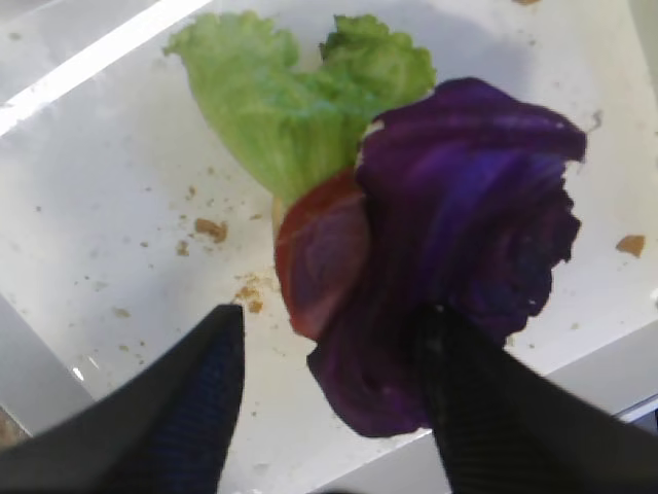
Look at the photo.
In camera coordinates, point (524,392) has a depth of 7.7 cm.
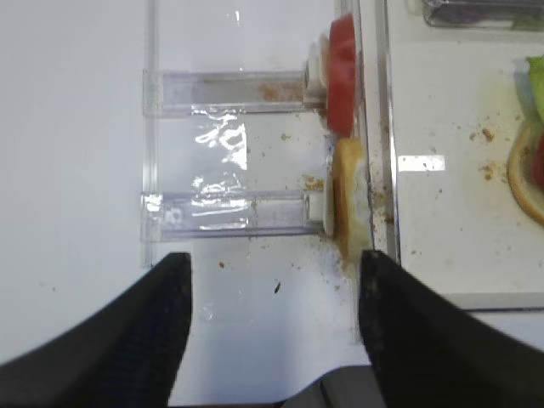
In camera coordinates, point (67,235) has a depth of 33.7 cm.
